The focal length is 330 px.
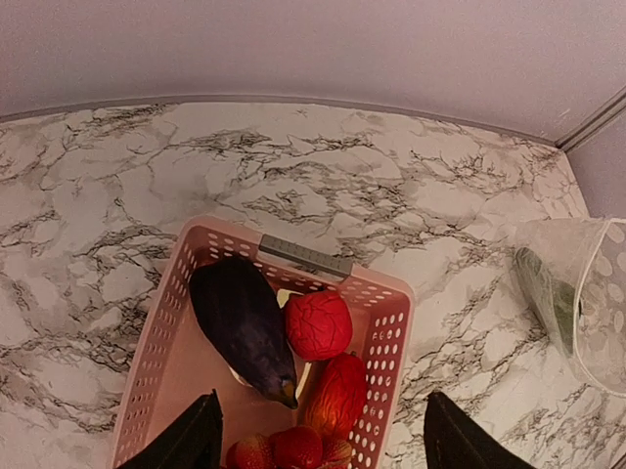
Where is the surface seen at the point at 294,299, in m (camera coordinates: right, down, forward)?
(-0.022, 0.052, 0.290)

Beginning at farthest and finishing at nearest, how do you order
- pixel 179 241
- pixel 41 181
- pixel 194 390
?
pixel 41 181, pixel 194 390, pixel 179 241

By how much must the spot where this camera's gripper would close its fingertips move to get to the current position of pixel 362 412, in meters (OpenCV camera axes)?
(0.040, 0.109, 0.189)

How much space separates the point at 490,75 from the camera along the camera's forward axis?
44.1cm

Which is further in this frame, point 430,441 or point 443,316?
point 443,316

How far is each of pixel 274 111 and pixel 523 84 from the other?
0.43 meters

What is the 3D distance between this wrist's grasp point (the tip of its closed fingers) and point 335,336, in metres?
0.19

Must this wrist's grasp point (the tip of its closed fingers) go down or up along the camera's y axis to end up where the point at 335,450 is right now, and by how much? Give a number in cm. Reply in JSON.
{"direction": "down", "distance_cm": 11.7}

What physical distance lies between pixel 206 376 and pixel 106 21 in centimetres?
41.4

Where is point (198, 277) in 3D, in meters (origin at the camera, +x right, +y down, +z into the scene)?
(-0.103, 0.032, 0.268)

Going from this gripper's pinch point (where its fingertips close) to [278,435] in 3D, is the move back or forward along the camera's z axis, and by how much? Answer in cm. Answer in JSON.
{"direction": "forward", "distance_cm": 14.4}

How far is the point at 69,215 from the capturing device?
12.09 inches

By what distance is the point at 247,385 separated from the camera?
0.975 feet

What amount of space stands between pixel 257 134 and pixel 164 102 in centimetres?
14.2

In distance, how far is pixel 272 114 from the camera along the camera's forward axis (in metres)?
0.42

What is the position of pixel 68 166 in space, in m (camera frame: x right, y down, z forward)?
(-0.314, -0.093, 0.325)

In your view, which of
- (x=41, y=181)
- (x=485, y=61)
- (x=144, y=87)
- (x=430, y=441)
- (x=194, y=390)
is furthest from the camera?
(x=485, y=61)

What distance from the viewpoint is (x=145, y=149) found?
0.36m

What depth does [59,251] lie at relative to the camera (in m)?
0.29

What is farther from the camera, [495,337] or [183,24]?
[495,337]

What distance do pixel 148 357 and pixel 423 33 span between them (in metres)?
0.48

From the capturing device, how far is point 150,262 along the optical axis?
1.040ft

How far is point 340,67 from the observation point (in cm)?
41.9

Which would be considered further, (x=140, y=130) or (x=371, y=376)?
(x=140, y=130)

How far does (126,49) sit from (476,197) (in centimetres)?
53.4

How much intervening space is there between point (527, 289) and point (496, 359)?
11.5 centimetres

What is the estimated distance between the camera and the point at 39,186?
306mm
